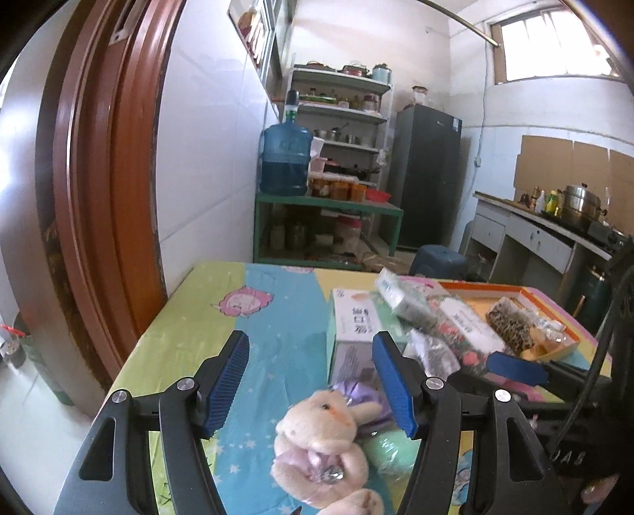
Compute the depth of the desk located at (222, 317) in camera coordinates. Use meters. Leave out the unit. 0.309
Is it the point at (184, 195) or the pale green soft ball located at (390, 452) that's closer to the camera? pale green soft ball located at (390, 452)
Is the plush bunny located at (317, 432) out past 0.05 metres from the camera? Yes
